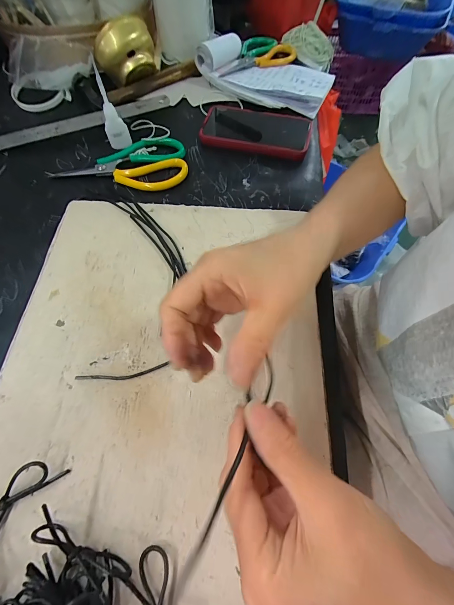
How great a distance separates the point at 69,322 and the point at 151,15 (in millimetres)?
597

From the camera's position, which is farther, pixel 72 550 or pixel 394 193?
pixel 394 193

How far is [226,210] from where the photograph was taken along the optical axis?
33.4 cm

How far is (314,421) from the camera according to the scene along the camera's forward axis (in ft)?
0.766

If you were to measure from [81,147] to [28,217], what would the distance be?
142mm

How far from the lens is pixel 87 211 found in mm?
337

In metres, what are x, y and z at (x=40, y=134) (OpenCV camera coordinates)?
(-0.286, -0.258, 0.416)

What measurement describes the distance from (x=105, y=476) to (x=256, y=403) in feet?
0.497

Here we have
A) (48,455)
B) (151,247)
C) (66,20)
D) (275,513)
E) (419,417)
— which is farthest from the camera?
(66,20)

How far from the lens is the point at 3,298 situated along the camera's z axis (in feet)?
1.015

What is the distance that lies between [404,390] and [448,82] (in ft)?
0.860

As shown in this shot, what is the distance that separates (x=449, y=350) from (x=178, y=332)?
0.217m

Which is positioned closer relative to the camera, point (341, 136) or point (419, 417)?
point (419, 417)

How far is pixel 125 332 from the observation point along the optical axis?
0.267 m

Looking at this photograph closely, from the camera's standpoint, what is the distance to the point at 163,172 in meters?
0.400

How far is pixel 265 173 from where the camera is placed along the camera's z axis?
39.8 centimetres

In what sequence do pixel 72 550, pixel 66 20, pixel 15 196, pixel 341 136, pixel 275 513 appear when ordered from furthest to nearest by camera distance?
pixel 341 136 > pixel 66 20 > pixel 15 196 > pixel 72 550 > pixel 275 513

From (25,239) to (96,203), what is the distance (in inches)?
4.24

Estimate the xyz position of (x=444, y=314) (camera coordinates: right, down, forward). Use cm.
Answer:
(17.5, 1.0, 21.9)

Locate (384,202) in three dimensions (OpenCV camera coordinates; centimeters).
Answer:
(14.0, -8.9, 24.2)

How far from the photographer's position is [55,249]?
0.308 meters

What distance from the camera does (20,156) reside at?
0.411m

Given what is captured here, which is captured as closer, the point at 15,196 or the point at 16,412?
the point at 16,412
